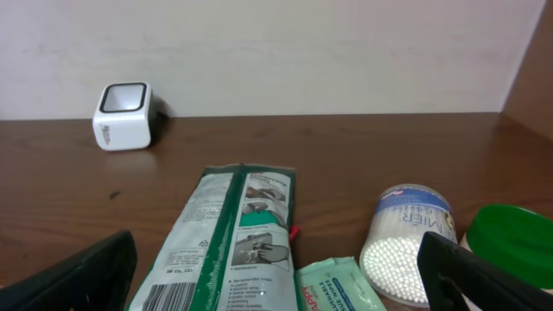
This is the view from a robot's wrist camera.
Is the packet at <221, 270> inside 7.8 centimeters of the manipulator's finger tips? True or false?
False.
